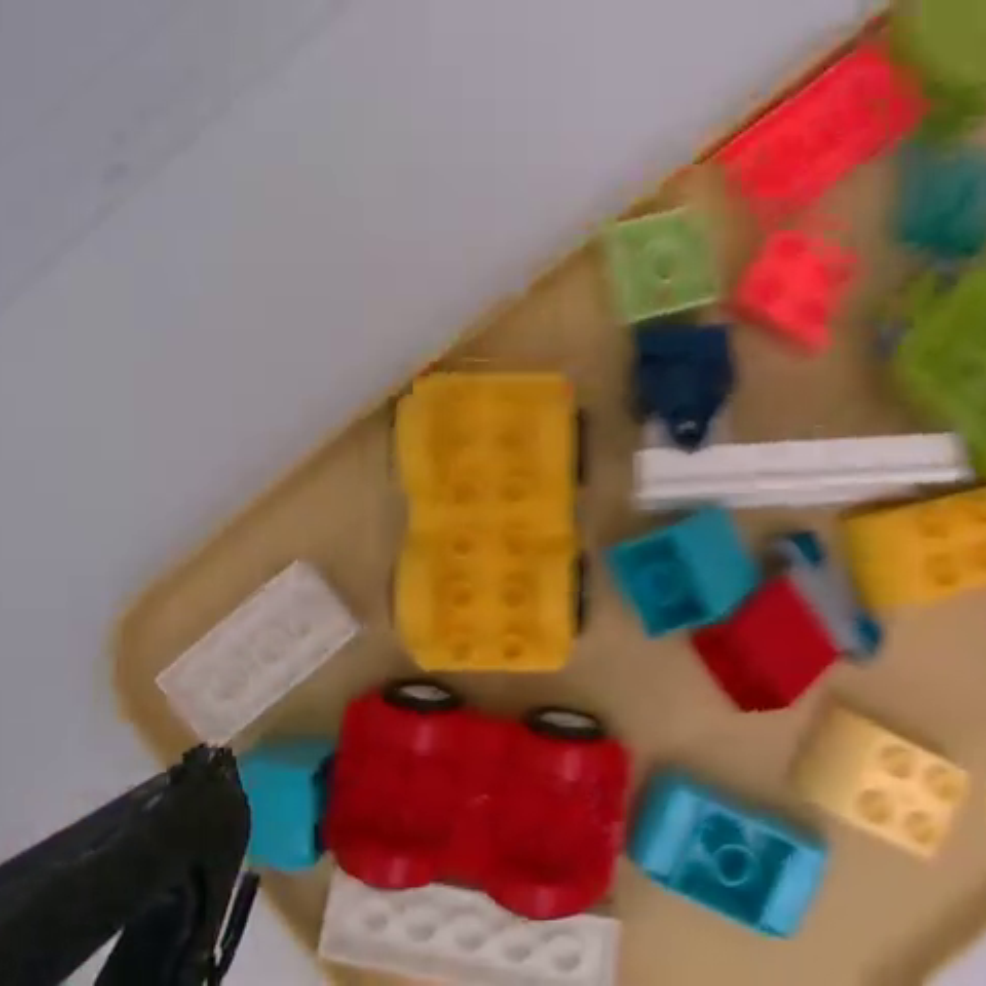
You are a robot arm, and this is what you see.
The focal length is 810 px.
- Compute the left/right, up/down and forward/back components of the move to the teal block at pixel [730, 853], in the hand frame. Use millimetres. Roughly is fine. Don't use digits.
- right thirty-nine millimetres, then down one hundred forty-eight millimetres, then forward one hundred sixteen millimetres
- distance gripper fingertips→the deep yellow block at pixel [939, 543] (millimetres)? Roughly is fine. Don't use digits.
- two hundred five millimetres
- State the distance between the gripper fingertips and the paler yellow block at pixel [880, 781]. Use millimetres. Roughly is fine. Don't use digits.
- two hundred one millimetres
